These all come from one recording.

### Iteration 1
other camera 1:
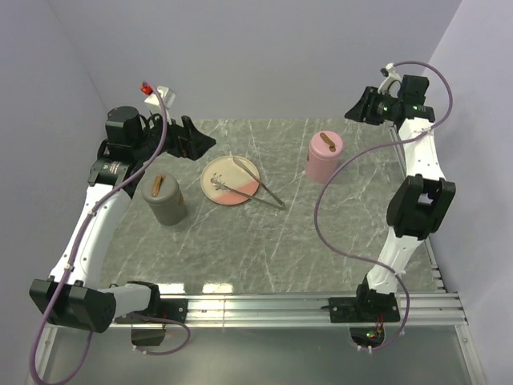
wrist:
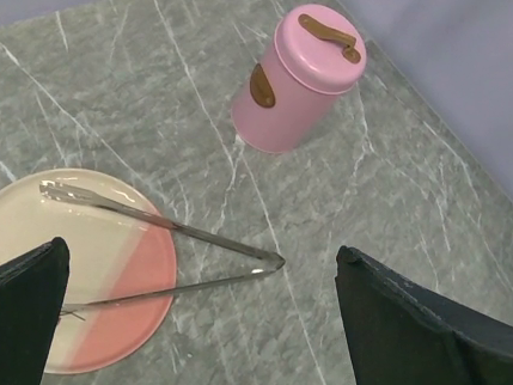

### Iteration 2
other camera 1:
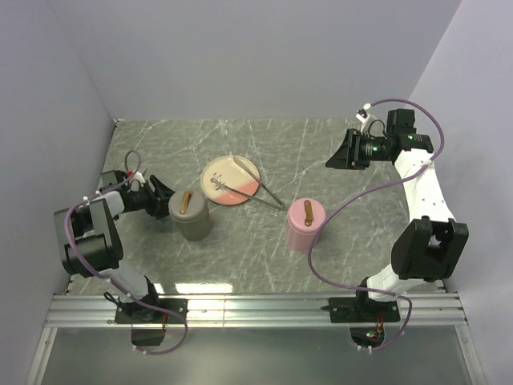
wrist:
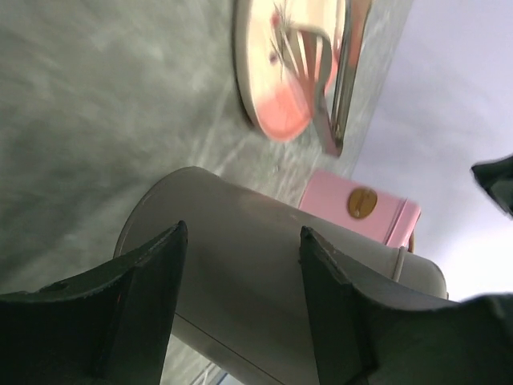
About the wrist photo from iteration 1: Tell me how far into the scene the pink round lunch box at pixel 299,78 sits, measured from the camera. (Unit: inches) 20.1
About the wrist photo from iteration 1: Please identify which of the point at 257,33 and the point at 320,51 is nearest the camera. point at 320,51
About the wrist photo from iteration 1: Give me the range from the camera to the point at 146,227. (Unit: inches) 19.8
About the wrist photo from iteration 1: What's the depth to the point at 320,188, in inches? 25.2
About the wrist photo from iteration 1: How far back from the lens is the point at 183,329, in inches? 18.9
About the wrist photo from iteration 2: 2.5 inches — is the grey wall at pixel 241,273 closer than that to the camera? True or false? false
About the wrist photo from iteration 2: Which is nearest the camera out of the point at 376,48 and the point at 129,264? point at 129,264
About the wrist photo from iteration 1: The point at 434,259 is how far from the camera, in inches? 26.3
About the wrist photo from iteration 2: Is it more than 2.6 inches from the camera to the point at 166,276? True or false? true
